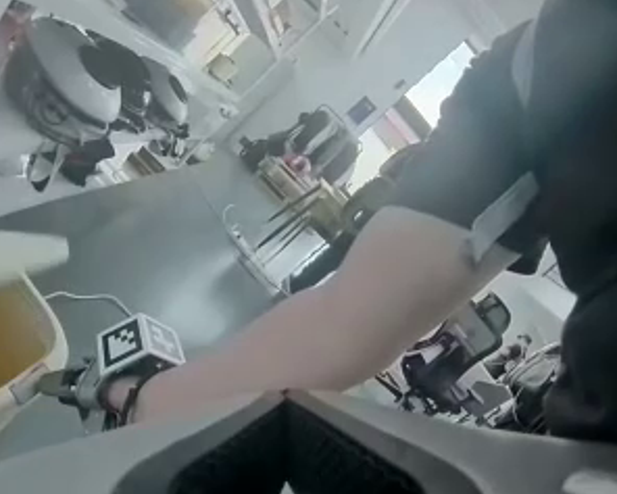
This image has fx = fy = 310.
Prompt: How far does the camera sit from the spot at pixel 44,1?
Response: 0.386 m.

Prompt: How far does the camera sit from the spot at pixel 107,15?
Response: 0.573 m.

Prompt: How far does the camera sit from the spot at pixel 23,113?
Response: 0.682 m.

